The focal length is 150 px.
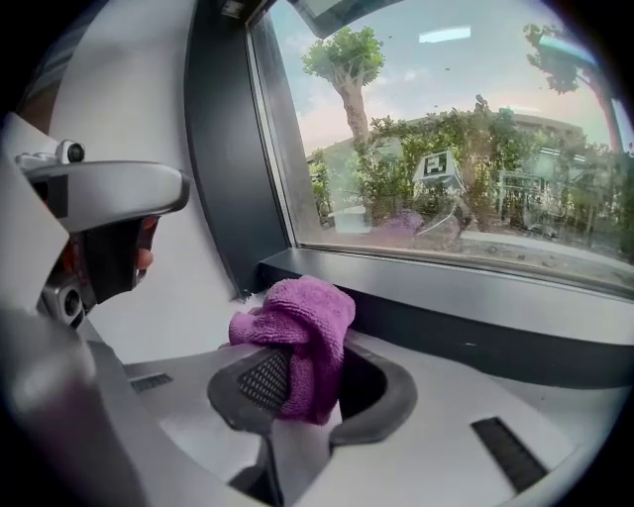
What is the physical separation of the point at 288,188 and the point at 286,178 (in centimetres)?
1.8

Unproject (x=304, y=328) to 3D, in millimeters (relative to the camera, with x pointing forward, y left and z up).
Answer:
(75, 6, -38)

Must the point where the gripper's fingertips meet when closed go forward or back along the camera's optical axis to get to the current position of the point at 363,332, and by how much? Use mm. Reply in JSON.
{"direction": "forward", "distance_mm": 31}

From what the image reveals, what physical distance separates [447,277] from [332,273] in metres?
0.115

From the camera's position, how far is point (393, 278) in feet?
0.428

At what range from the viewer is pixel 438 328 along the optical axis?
8.0 cm

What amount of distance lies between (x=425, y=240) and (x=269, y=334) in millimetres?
179

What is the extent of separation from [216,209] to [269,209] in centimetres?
8.5

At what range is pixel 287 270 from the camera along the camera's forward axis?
19.3 cm

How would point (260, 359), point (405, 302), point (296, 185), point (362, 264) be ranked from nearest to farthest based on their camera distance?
1. point (260, 359)
2. point (405, 302)
3. point (362, 264)
4. point (296, 185)

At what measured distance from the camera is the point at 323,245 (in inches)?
9.91

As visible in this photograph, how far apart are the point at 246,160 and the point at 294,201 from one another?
0.108 m

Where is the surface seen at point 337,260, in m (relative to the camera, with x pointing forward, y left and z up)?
(0.193, -0.028, -0.004)

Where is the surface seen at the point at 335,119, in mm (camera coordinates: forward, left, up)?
(176, -29, 207)

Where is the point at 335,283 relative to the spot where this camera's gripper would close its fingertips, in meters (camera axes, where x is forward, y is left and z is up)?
(0.038, -0.026, 0.027)

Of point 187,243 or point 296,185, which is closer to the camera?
point 187,243

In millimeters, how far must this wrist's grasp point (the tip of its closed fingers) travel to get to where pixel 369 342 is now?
68

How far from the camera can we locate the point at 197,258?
0.201 m

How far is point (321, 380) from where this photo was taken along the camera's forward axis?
0.074 m

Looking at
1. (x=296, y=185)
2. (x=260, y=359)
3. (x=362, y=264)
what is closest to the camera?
(x=260, y=359)

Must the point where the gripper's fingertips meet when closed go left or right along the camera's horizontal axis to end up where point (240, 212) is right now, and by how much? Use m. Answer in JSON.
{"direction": "left", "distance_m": 0.104}

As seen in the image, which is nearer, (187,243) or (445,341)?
(445,341)

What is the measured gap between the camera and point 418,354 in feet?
0.318

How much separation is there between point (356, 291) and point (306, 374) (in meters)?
0.077

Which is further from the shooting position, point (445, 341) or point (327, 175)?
point (327, 175)

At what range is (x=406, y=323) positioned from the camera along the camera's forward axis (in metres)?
0.097

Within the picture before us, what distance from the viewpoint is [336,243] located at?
0.772 ft
